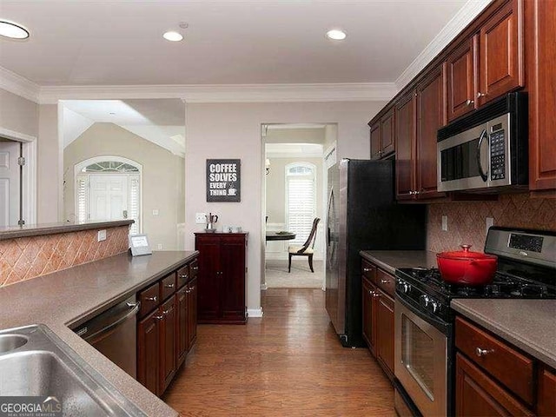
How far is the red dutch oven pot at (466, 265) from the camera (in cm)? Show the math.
Opposite edges: (436, 261), (496, 267)
Real span ≈ 29.1 cm
Span in pixels = √((496 - 436)² + (267 - 261)²) = 60 px
Focal length ≈ 370 px
Distance from the camera = focal length × real span / span in pixels = 370 × 29.1 / 60 = 179.4 cm
